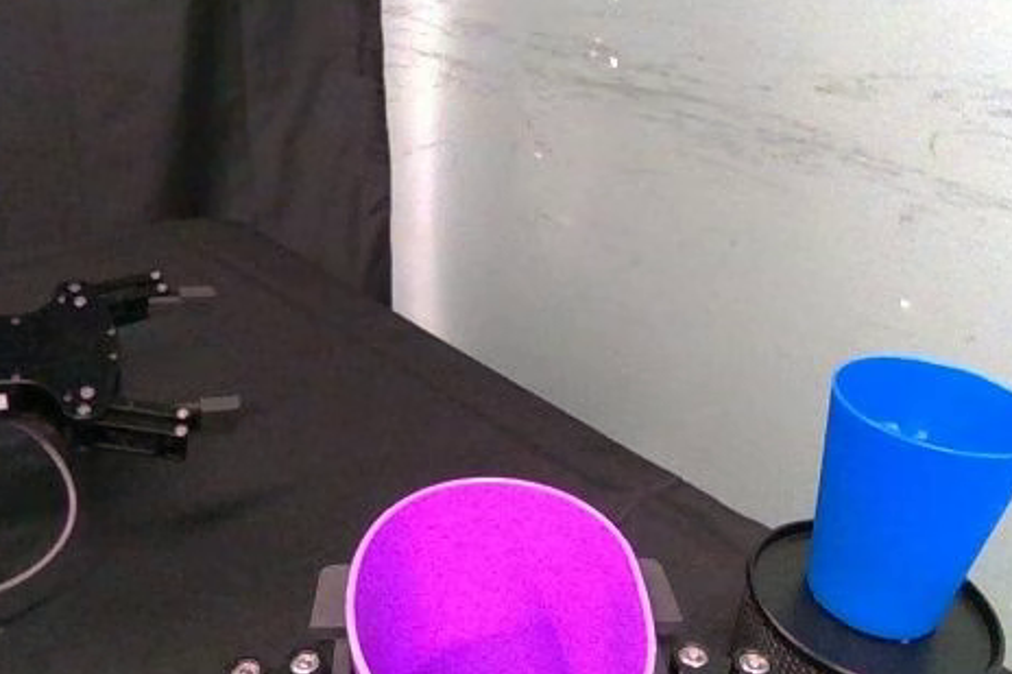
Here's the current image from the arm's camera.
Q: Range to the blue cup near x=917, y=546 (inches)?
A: About 10.5 inches from the camera.
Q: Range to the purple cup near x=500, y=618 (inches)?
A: About 6.7 inches from the camera.
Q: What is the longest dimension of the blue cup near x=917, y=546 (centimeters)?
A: Roughly 9.5 centimeters at its longest.
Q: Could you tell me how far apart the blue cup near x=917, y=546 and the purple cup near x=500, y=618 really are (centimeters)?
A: My estimate is 16.9 centimeters.
